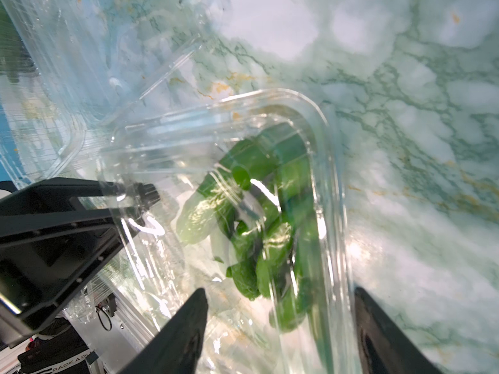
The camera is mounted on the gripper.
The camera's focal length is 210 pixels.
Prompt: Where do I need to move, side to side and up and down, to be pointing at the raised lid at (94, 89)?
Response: 18.2 cm to the left, then 6.6 cm up

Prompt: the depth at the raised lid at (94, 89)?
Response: ~21.7 cm

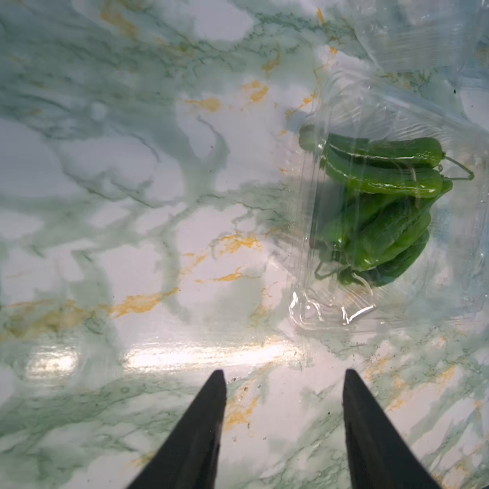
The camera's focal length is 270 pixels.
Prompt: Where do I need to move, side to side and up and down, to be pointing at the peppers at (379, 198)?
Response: 7.0 cm to the right, then 2.0 cm up

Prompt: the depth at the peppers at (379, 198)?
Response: ~19.1 cm

